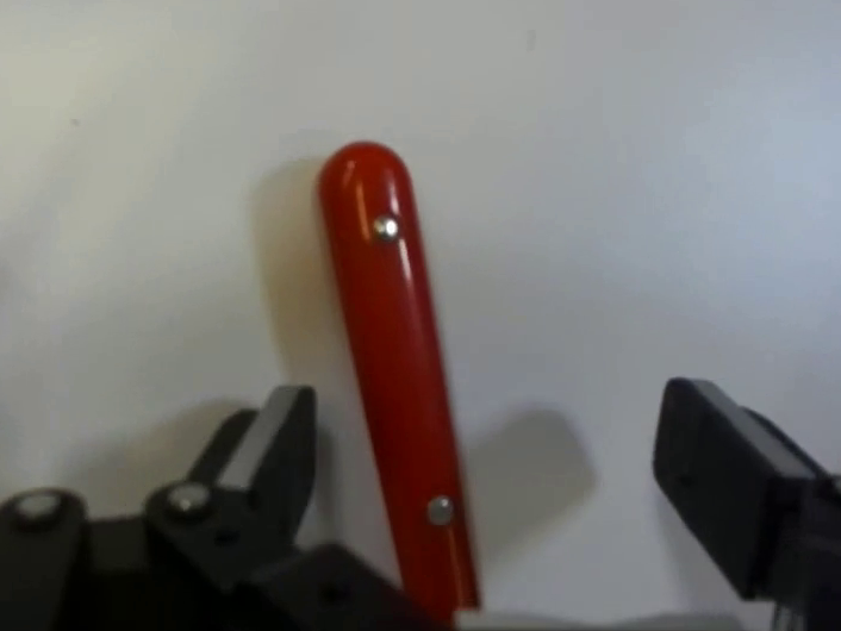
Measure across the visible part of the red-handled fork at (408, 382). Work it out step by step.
Real size ~ 1.7 cm
Opposite edges: (359, 392), (445, 375)
Size in pixels = sqrt((445 - 359)**2 + (392 - 375)**2) = 88 px
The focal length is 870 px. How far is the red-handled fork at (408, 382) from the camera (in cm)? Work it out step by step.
Depth = focal length * real size / size in pixels = 870 * 1.7 / 88 = 16.8 cm
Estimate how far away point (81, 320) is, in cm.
16.3
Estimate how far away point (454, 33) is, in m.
0.179
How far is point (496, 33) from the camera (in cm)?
18.1
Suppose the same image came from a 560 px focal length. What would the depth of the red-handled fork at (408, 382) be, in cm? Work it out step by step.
Depth = focal length * real size / size in pixels = 560 * 1.7 / 88 = 10.8 cm
